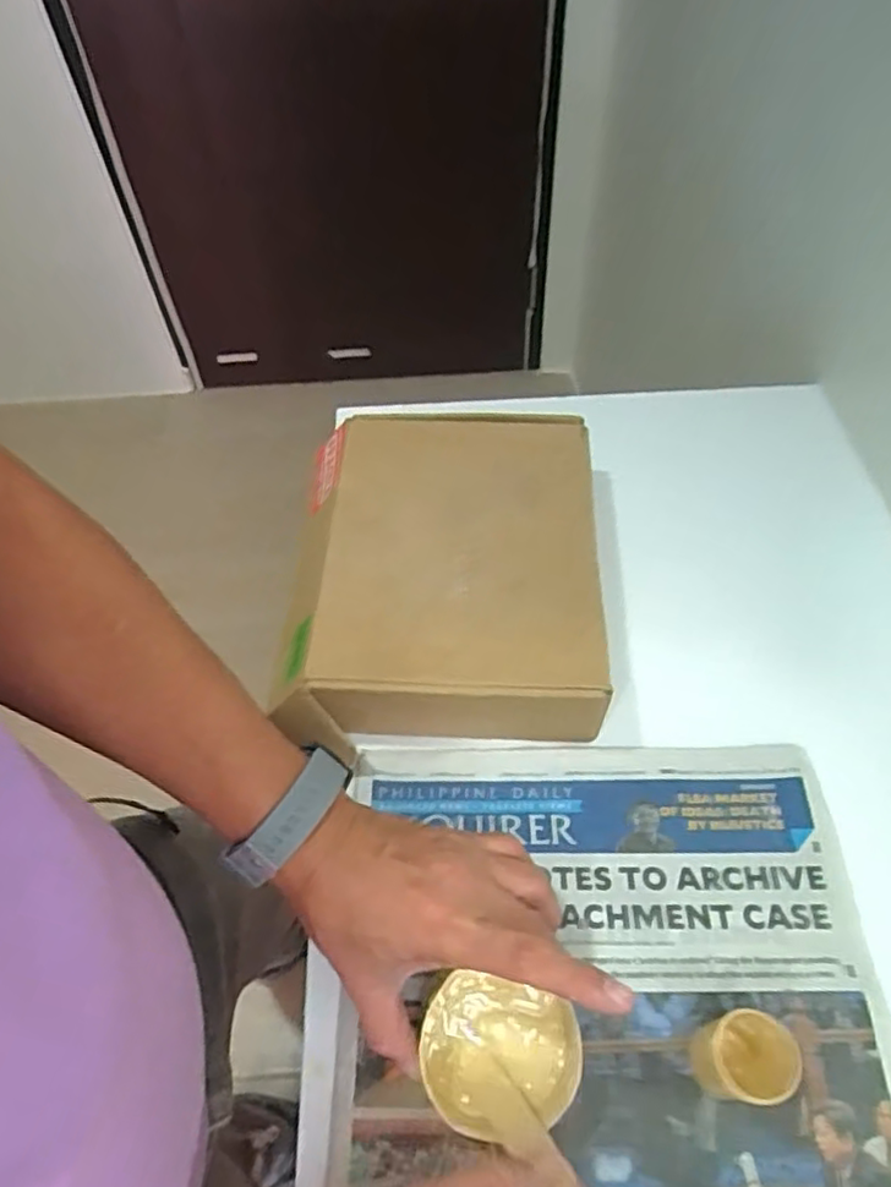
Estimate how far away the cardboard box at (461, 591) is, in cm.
57.9
